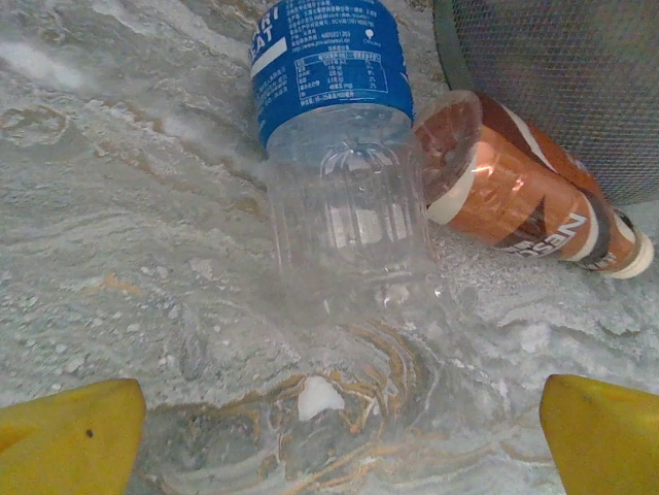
Input: If this image were projected onto a thin translucent screen, which side of the blue label at pixel (319,52) would the white cap at pixel (632,272) seem to be on, right or left, to someone standing beside the projector?
1. right 2. left
Output: 1
Input: Which direction, right or left, do you sweep the white cap at pixel (632,272) to get it closer to the gripper, as the camera sees it?
1. left 2. right
Output: 1
Input: Suppose a leash fixed at the camera lets a toy go as far as the blue-labelled bottle at pixel (333,93) at most. Could the toy get to the white cap at pixel (632,272)?
1. yes 2. no
Output: 2
Input: Leaving out the nearer of the blue label at pixel (319,52) and the white cap at pixel (632,272) to the camera, is the blue label at pixel (319,52) the one left?
1. yes 2. no
Output: 2
Input: If this photo were flipped upside down, would the blue-labelled bottle at pixel (333,93) appear below the white cap at pixel (632,272)?
1. yes 2. no
Output: 1
Input: To drag a selection box from the center of the white cap at pixel (632,272) to the center of the blue-labelled bottle at pixel (333,93) in top-origin pixel coordinates, would the y displacement be negative or positive?
1. negative 2. positive
Output: 1
